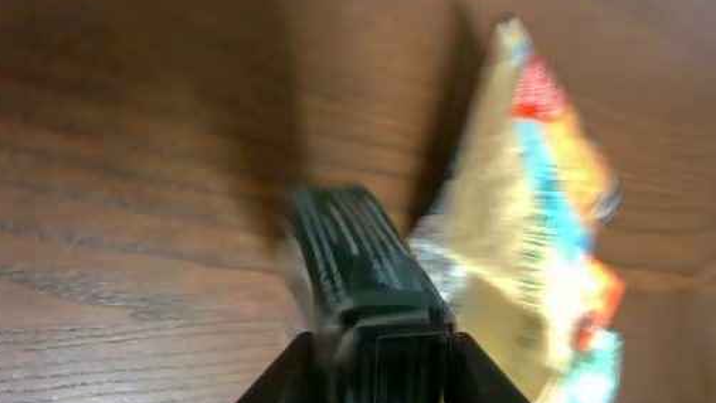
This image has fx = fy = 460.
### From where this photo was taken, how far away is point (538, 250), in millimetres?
154 mm

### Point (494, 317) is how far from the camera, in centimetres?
16.6 cm

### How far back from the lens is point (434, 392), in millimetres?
85 mm

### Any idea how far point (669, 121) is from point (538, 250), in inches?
10.3 in

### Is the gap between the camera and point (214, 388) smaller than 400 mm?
yep

